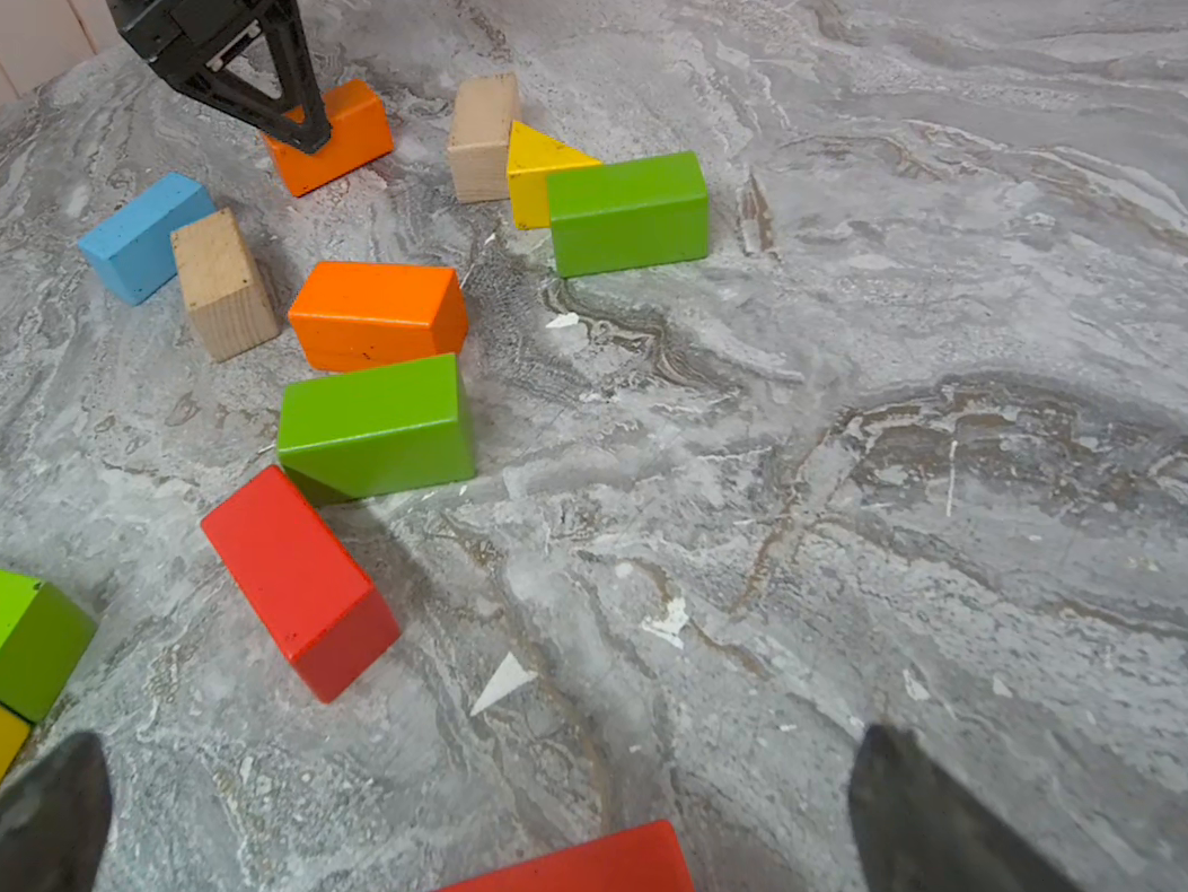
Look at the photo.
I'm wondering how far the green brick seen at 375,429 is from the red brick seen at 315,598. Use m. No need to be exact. That's roughly 0.05 m.
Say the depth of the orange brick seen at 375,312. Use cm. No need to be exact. 28 cm from the camera.
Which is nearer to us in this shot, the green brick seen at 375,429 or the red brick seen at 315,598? I'd say the red brick.
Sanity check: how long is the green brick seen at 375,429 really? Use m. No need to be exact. About 0.06 m.
